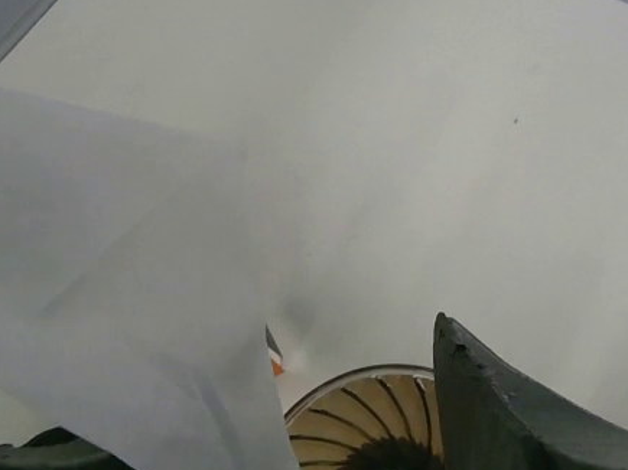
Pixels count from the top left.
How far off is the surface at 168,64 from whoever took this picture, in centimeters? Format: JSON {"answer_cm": 51.8}
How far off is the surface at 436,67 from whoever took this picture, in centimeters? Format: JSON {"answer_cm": 48.7}
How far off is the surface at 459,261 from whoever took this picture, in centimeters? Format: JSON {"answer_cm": 42.2}
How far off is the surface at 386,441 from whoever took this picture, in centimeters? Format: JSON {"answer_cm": 25.2}
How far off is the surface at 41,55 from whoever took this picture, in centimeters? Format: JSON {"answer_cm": 53.6}
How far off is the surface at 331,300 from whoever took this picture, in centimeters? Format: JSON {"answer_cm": 42.2}
